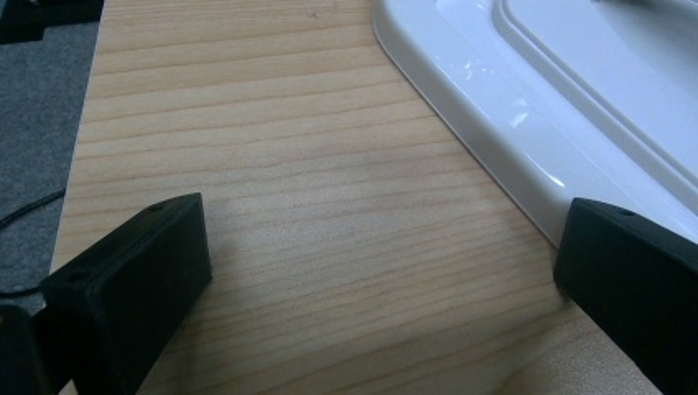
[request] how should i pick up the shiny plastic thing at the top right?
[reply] grip it by its raised rim
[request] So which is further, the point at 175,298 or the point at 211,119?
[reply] point at 211,119
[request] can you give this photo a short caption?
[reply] gripper over a wooden tabletop
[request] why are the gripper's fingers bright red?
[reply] they aren't, they're black
